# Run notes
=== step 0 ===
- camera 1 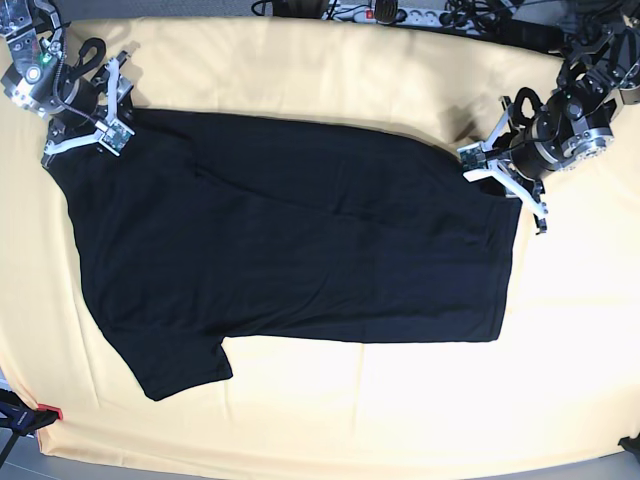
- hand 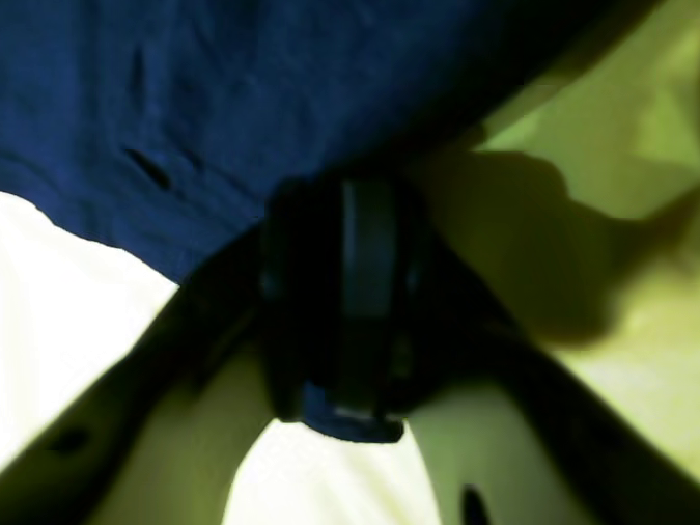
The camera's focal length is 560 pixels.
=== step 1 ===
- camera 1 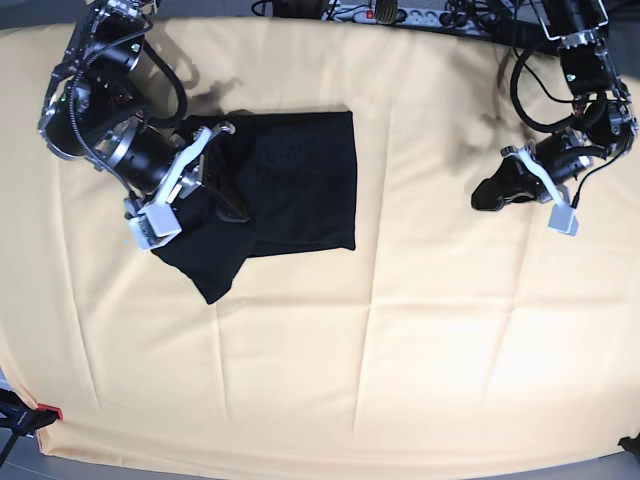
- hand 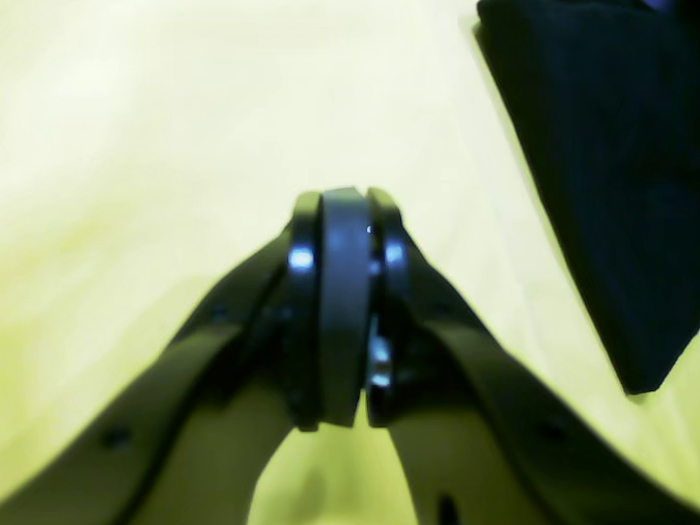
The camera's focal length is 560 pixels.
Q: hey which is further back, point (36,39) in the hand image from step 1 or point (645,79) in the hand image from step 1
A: point (645,79) in the hand image from step 1
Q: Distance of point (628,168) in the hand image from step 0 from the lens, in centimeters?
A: 11.9
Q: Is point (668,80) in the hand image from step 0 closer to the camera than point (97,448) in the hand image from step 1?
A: No
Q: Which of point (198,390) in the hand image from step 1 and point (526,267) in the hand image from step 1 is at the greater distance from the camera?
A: point (526,267) in the hand image from step 1
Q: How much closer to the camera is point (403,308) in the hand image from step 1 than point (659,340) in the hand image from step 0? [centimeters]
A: 3.5
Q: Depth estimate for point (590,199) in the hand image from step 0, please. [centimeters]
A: 12.5
